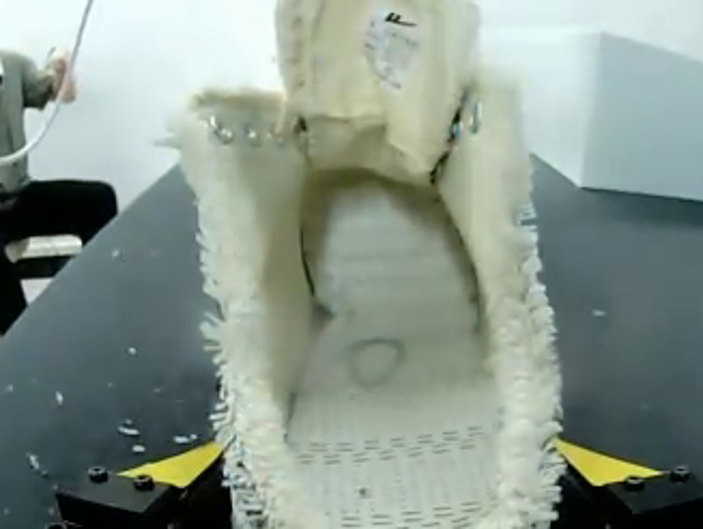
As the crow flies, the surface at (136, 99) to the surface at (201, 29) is 13.4 inches.
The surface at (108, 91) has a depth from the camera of 55.0 inches.
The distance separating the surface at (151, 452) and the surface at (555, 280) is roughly 7.8 inches.
